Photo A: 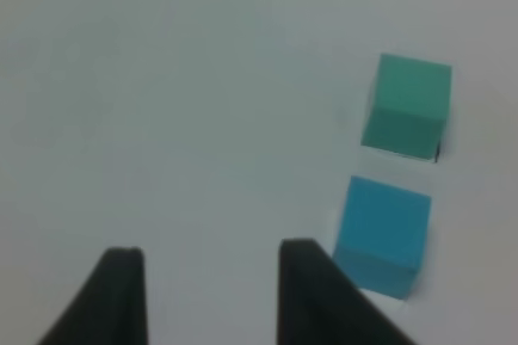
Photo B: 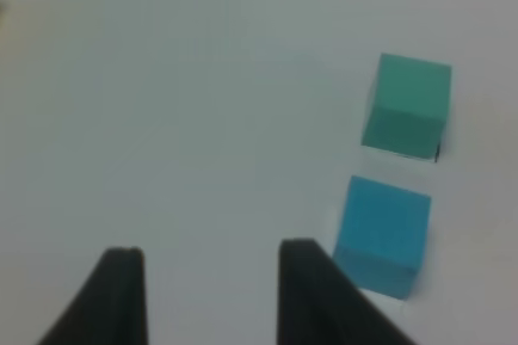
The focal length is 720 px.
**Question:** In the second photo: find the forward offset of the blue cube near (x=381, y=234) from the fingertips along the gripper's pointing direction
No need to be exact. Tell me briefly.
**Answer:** About 184 mm, forward only.

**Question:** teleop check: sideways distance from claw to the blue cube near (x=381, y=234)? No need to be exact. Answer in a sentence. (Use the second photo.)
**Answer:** It comes to 95 mm to the right.

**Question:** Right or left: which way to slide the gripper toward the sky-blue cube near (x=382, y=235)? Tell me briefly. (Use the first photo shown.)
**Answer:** Should be right.

